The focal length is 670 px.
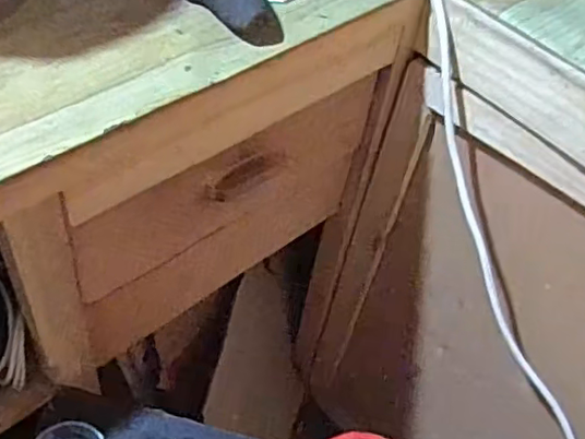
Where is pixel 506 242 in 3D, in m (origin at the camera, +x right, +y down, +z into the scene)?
(0.253, 0.028, 0.823)

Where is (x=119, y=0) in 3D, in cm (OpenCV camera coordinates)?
(-17.3, -21.7, 65.9)

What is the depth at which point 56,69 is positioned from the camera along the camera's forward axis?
1.893 feet

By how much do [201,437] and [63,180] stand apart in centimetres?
30.5

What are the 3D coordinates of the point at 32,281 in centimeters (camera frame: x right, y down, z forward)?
(-23.1, 5.5, 58.2)

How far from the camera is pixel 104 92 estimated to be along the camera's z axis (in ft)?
1.842

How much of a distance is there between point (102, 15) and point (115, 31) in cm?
2.9

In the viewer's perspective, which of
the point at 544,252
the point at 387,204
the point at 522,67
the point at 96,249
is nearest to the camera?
the point at 96,249

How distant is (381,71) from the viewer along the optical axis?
2.591ft

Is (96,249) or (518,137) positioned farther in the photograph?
(518,137)

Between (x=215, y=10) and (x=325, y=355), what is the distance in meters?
0.759

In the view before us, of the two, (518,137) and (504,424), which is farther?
(504,424)

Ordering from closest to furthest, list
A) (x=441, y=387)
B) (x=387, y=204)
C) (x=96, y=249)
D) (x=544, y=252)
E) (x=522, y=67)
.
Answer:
(x=96, y=249), (x=522, y=67), (x=544, y=252), (x=387, y=204), (x=441, y=387)

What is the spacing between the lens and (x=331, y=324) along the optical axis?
1.185 meters

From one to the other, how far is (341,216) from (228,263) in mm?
207

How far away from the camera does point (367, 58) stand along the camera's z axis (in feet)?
2.445

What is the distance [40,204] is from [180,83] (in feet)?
0.512

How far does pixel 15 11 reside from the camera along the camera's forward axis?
623 millimetres

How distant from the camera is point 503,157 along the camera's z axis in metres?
0.768

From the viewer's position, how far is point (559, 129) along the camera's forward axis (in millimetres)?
702

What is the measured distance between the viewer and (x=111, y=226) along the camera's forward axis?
2.027 ft

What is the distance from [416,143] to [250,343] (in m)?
0.438

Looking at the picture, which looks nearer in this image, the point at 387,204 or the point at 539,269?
the point at 539,269
